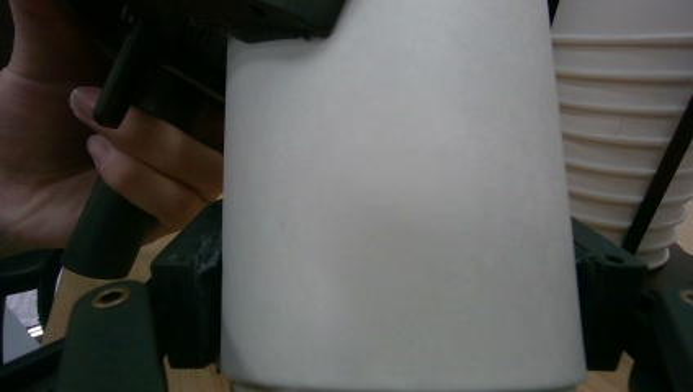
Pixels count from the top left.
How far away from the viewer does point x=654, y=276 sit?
19.4cm
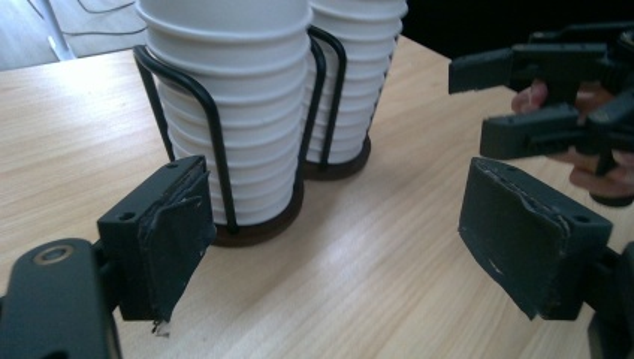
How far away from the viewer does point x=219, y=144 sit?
17.4cm
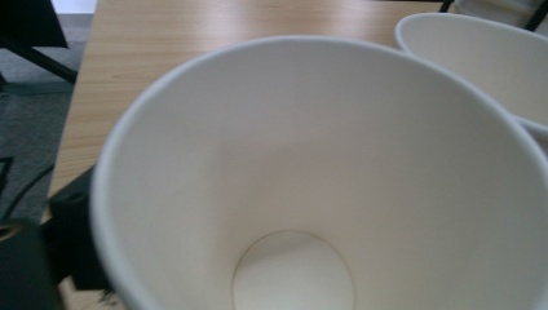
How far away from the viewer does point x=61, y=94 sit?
101.7cm
